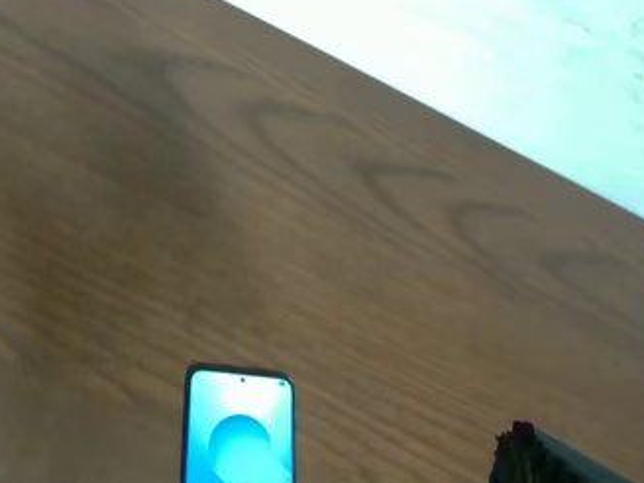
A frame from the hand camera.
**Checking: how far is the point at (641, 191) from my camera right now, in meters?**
0.690 m

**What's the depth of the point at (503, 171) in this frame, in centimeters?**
64.4 cm

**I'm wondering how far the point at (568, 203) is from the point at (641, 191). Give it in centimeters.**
7.5 cm

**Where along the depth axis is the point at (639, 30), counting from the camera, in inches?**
20.8 in

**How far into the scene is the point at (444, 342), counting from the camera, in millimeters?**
530 mm

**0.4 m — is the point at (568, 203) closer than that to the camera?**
no

